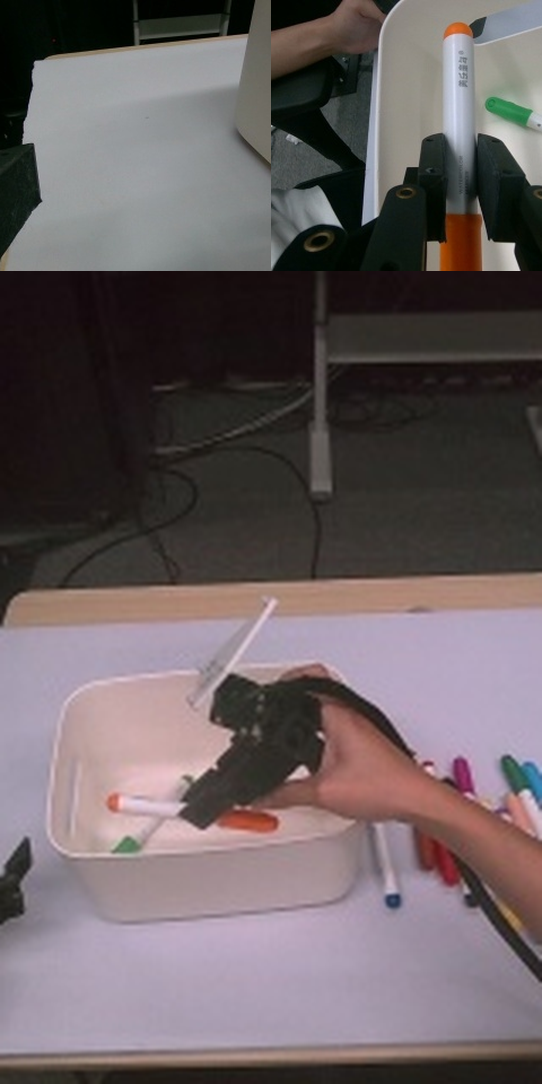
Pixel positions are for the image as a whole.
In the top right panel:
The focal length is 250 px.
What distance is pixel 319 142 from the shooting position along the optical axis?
49.7cm

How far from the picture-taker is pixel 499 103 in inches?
9.21

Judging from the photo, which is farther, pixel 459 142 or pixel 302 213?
pixel 302 213

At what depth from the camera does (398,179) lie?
125 millimetres

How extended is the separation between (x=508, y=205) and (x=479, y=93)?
0.617 feet

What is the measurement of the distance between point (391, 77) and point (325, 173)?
3.676 ft

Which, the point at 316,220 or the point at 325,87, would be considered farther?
the point at 316,220

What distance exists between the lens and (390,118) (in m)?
0.132

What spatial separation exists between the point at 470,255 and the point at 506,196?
29 mm

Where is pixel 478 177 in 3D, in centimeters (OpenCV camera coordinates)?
(2.8, 1.7, 9.3)

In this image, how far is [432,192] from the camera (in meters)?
0.073

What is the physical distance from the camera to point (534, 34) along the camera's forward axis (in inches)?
7.08

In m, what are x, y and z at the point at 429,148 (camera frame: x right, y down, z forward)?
(0.009, 0.005, 0.088)

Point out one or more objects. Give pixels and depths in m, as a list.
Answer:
- white bin [383,85]: 0.133 m
- orange marker [459,113]: 0.101 m

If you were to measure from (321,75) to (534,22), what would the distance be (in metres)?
0.286

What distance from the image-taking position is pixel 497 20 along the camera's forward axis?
309mm

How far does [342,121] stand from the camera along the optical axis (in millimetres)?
1278

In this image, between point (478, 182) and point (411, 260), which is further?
point (478, 182)
